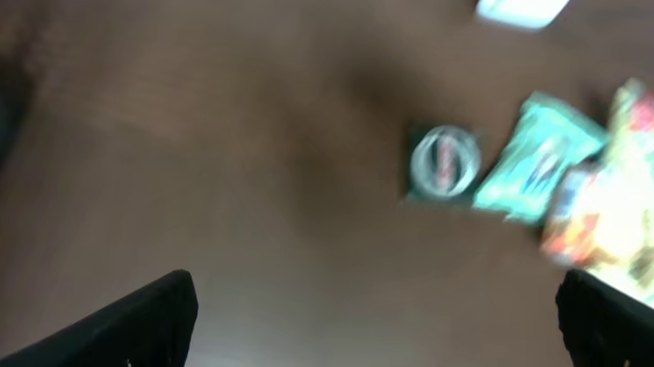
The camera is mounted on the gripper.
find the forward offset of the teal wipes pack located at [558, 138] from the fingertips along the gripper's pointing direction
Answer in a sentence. In the pointing direction, the distance still to close between the jaws and the teal wipes pack located at [558, 138] is 0.250 meters.
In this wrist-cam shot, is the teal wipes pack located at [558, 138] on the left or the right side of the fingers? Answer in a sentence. From the hand's current position, the teal wipes pack located at [558, 138] is to the right.
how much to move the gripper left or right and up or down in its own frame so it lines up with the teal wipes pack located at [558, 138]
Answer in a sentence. The sideways and vertical offset from the gripper's axis to the teal wipes pack located at [558, 138] is 0.171 meters to the right and 0.065 meters down.
